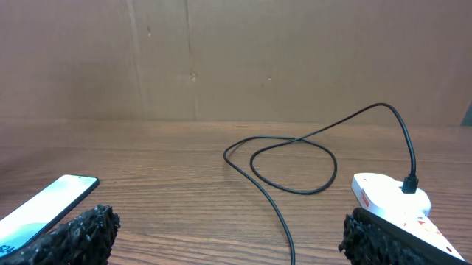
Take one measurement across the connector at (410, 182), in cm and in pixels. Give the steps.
True size: about 2.3 cm
Opposite edges: (407, 193), (413, 175)
Size in the image = sqrt((413 - 407)^2 + (193 - 175)^2) = 19 px
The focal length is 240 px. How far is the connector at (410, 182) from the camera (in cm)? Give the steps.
Distance = focal length * true size / size in the image = 240 * 2.3 / 19 = 29.1 cm
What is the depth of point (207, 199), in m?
0.369
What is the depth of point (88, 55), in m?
0.607
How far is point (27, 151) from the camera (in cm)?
51.9
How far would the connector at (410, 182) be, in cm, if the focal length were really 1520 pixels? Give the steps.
Distance = focal length * true size / size in the image = 1520 * 2.3 / 19 = 184.0 cm
